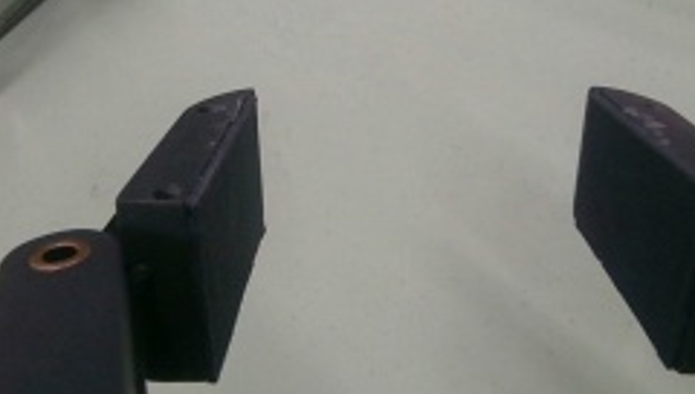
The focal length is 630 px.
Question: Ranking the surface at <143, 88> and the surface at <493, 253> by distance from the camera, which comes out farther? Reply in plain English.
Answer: It would be the surface at <143, 88>.

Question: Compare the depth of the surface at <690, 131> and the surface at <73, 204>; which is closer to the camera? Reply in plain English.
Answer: The surface at <690, 131> is closer.

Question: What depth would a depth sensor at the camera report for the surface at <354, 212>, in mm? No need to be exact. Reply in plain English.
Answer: Looks like 191 mm.

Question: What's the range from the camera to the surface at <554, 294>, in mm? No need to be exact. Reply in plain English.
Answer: I'd say 156 mm.

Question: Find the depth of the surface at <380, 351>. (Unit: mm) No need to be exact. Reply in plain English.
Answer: That's 166 mm.

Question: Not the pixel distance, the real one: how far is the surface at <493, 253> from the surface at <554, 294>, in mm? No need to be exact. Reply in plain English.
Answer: They're about 19 mm apart.

